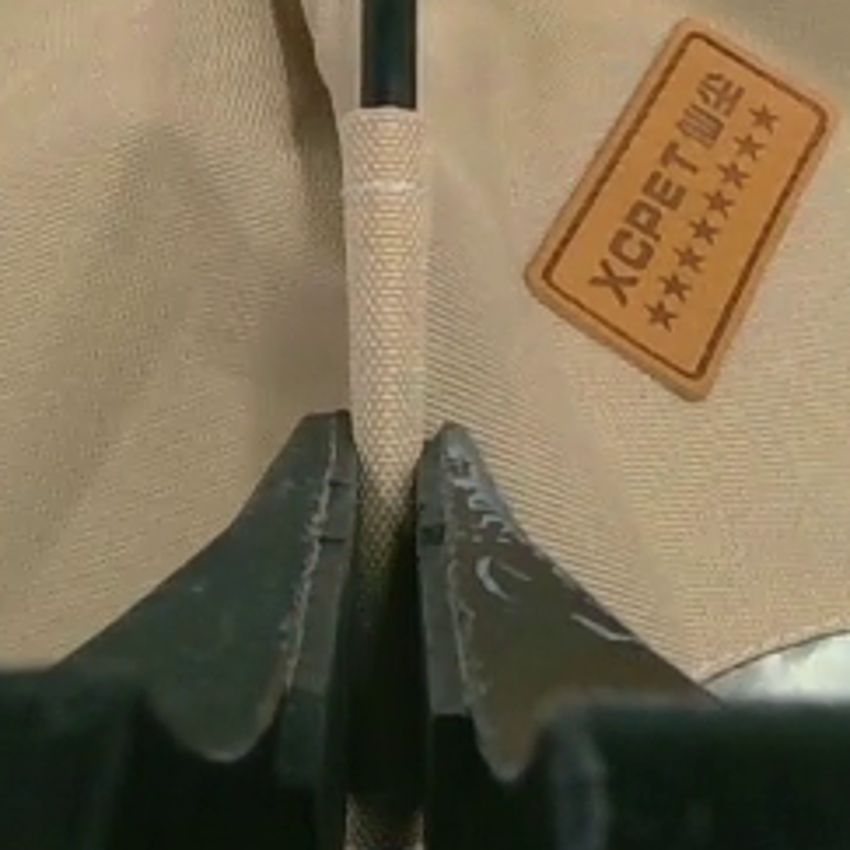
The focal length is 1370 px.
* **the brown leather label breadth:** 3.1 cm.
